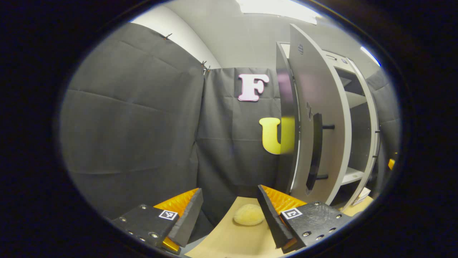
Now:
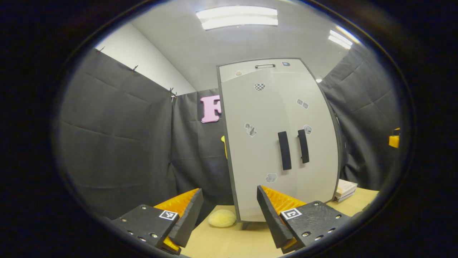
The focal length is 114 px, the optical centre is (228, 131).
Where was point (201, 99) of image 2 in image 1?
[240, 75]
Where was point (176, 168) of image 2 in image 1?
[200, 149]
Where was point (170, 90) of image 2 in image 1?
[203, 63]
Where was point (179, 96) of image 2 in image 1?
[213, 70]
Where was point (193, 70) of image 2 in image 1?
[224, 49]
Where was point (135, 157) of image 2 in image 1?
[154, 132]
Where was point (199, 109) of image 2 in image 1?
[236, 85]
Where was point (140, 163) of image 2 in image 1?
[160, 139]
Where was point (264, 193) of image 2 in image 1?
on the gripper
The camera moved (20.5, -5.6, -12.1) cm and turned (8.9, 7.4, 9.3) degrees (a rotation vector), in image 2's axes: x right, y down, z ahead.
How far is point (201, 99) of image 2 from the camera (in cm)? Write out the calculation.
In image 1: (240, 75)
Lens distortion: too large to triangulate
Estimated depth ≈ 128.7 cm
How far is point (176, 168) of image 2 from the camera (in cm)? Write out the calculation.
In image 1: (200, 149)
Lens distortion: too large to triangulate
Estimated depth ≈ 99.2 cm
